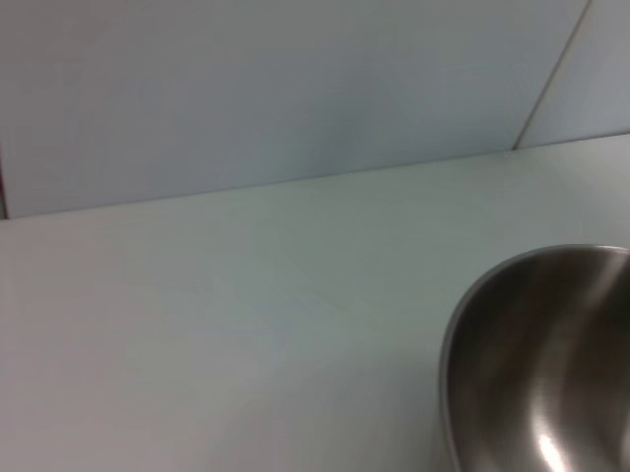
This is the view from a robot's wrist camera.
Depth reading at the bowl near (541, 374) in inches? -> 11.5 in
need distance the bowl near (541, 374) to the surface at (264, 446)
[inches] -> 5.4 in
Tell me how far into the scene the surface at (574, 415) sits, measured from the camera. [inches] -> 11.6 in
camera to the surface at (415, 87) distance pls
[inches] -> 16.1 in
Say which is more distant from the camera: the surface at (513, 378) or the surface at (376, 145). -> The surface at (376, 145)
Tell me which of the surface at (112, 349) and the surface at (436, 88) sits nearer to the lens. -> The surface at (112, 349)
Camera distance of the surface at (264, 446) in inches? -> 10.4 in
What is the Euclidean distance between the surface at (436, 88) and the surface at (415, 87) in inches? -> 0.8 in
